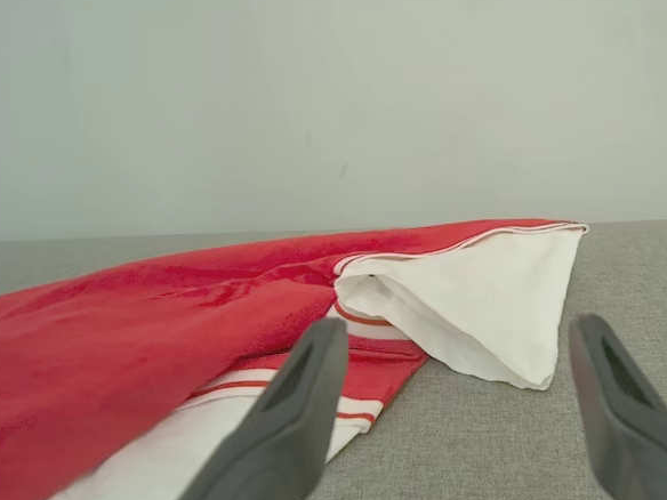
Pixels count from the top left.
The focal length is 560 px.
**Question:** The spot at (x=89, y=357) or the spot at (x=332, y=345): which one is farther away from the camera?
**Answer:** spot at (x=89, y=357)

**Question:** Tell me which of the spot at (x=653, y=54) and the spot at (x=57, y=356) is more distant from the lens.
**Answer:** spot at (x=653, y=54)

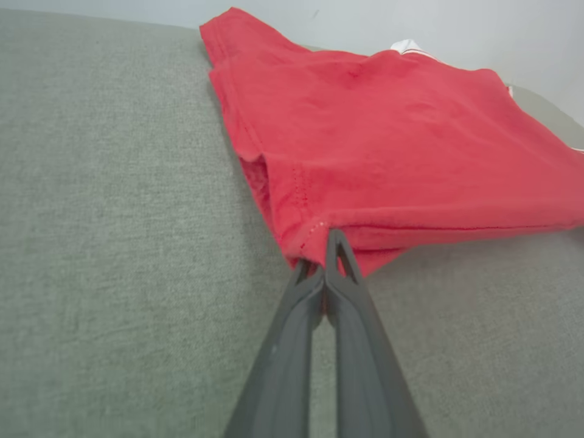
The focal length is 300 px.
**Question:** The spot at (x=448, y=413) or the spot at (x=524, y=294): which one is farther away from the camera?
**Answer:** spot at (x=524, y=294)

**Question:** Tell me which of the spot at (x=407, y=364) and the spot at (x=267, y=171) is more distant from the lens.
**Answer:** spot at (x=267, y=171)

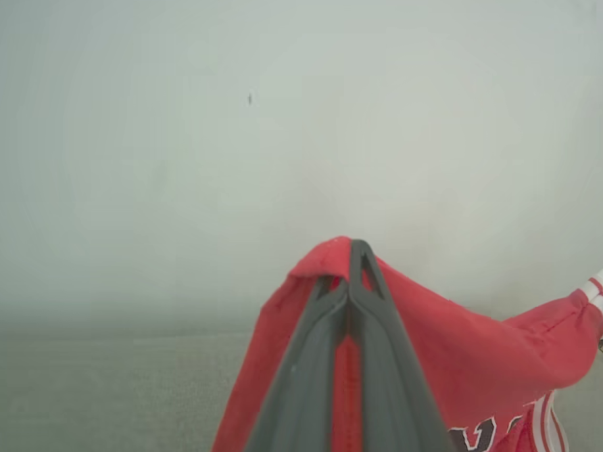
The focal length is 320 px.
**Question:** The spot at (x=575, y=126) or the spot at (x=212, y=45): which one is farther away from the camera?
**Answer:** spot at (x=575, y=126)

